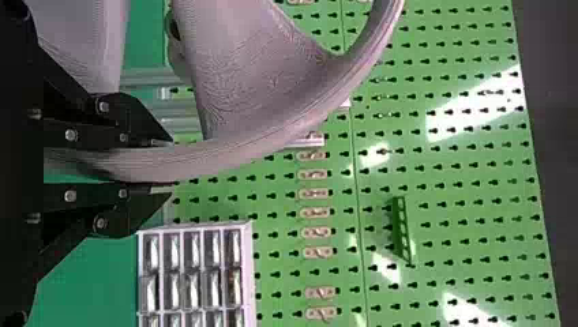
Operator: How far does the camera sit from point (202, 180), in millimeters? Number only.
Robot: 765
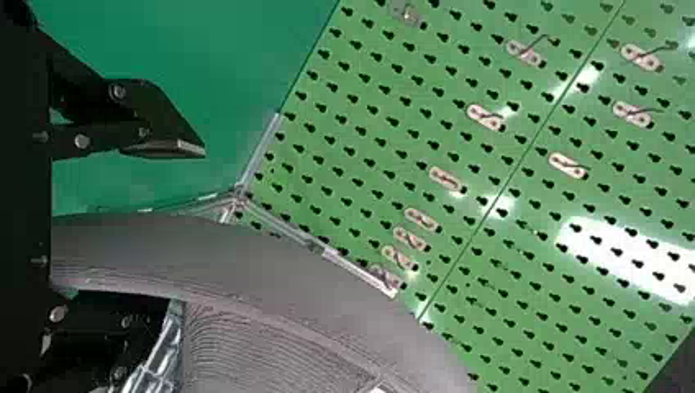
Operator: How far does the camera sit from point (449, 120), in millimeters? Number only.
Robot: 739
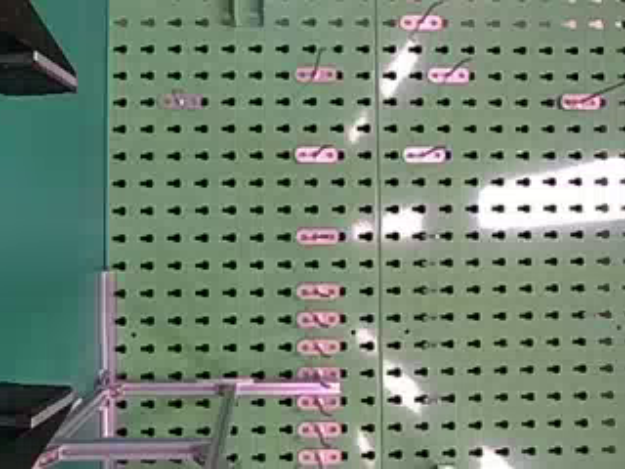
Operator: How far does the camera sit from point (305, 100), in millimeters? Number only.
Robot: 782
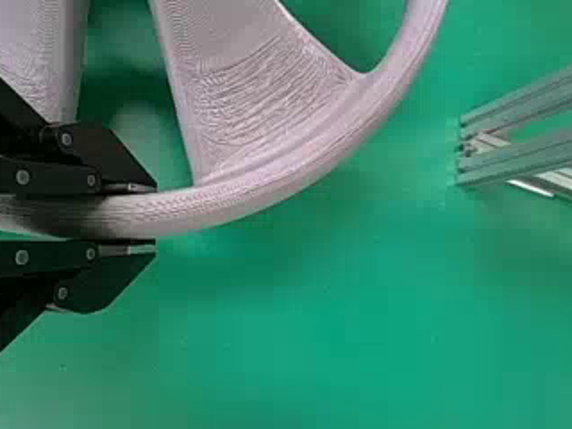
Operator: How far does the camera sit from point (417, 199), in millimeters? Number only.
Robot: 290
